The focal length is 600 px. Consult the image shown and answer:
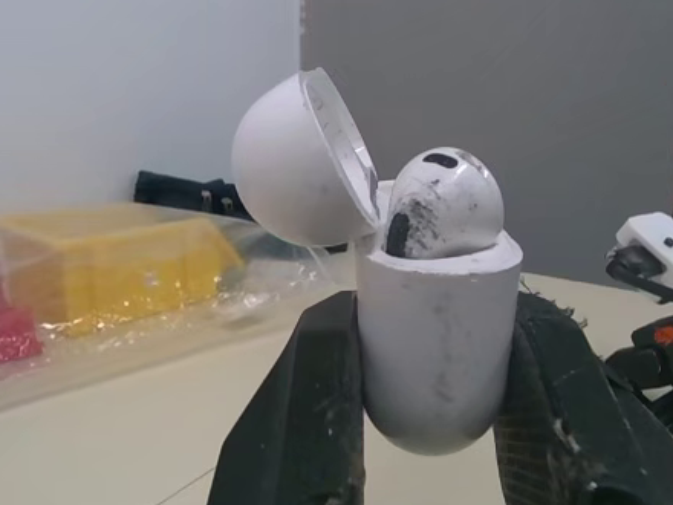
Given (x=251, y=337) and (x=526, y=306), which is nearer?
(x=526, y=306)

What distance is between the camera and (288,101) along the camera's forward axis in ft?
0.238

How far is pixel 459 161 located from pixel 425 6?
0.811 m

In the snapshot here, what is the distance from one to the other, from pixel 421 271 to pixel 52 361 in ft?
1.351

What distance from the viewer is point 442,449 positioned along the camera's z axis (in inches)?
3.00

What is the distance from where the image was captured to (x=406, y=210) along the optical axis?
72 millimetres

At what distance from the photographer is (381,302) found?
7.3 centimetres

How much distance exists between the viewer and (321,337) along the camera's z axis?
0.251 feet

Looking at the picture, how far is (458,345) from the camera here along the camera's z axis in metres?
0.071

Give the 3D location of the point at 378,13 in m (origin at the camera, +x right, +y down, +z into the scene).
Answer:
(0.059, -0.333, 0.837)

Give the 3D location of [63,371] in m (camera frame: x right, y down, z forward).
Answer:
(-0.183, 0.080, 0.414)

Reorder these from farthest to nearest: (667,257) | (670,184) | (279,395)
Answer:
(670,184), (667,257), (279,395)

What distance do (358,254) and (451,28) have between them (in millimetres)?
803

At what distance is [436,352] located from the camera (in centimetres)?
7.1

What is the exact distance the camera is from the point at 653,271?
0.971 feet

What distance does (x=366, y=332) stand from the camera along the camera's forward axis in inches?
3.03

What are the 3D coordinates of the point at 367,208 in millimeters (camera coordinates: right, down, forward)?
(4, -5, 74)

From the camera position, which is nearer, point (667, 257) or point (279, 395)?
point (279, 395)

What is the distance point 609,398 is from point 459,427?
19mm

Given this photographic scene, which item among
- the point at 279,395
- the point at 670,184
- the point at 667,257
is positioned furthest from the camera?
the point at 670,184

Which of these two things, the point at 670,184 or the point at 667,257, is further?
the point at 670,184
